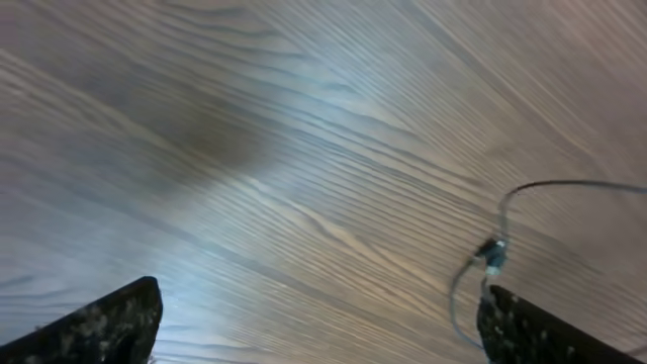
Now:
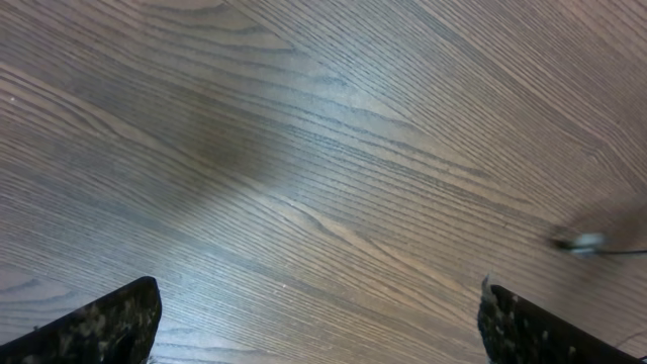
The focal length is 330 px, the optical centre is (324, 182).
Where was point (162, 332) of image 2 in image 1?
[161, 329]
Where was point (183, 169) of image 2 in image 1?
[190, 169]
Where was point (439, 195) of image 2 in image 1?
[437, 203]
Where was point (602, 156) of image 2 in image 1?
[590, 171]
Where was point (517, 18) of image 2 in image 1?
[521, 36]
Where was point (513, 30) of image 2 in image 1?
[516, 47]
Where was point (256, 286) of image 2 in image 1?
[256, 286]
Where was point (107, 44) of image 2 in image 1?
[119, 41]
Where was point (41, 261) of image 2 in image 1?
[41, 256]
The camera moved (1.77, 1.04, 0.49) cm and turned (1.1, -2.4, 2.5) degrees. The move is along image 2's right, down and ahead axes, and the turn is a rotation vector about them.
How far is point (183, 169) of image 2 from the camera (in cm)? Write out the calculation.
Same point in image 1: (190, 169)
Lens distortion: small
Corrected for the turn = (190, 169) rotated by (-1.1, 2.4, -2.5) degrees = (206, 181)
Shift in x = 206 − 183 = 23 px
Pixels from centre = 206 − 324 = -118 px
Depth = (focal length × move right − pixels from centre × move ahead) ÷ shift = (330 × 1.77 − (-118) × 0.49) ÷ 23 = (584.1 − (-57.82)) ÷ 23 = 641.92 ÷ 23 = 27.9 cm
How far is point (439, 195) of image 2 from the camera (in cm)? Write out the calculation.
Same point in image 1: (437, 203)
Lens distortion: small
Corrected for the turn = (437, 203) rotated by (-1.1, 2.4, -2.5) degrees = (454, 204)
Shift in x = 454 − 439 = 15 px
Pixels from centre = 454 − 324 = 130 px
Depth = (focal length × move right − pixels from centre × move ahead) ÷ shift = (330 × 1.77 − 130 × 0.49) ÷ 15 = (584.1 − 63.7) ÷ 15 = 520.4 ÷ 15 = 34.7 cm
